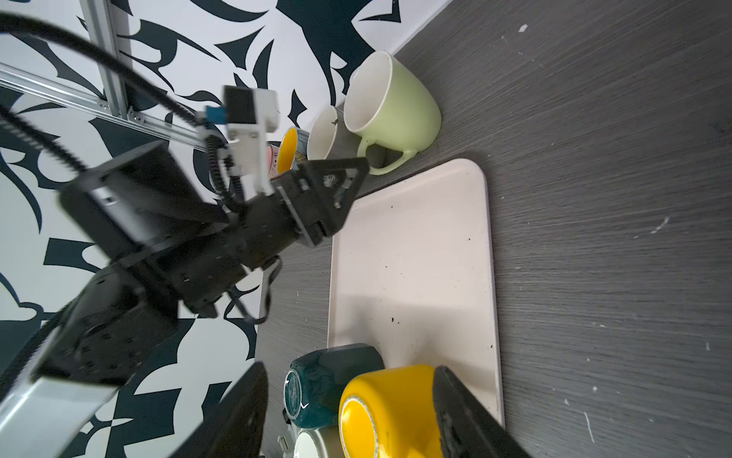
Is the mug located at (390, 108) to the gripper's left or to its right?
Right
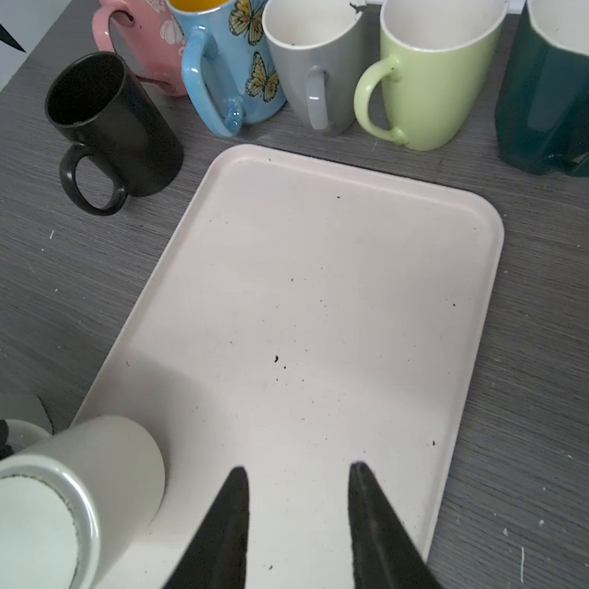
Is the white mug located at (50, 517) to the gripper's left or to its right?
Left
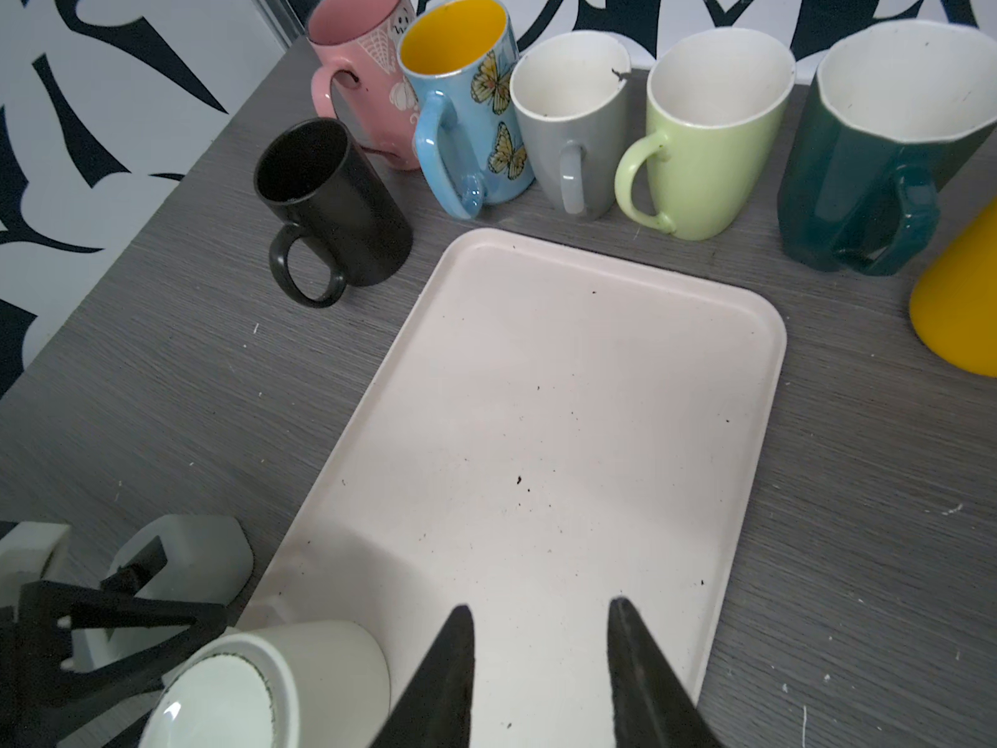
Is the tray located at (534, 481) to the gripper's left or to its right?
Left
